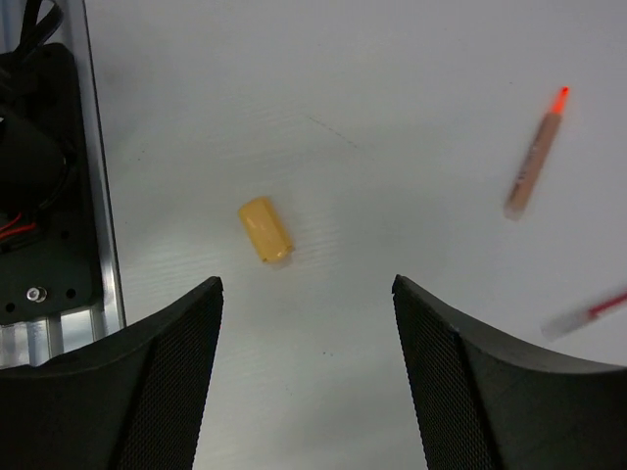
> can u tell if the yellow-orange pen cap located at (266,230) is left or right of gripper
Left
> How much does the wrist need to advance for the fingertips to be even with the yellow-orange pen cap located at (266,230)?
8.4 centimeters
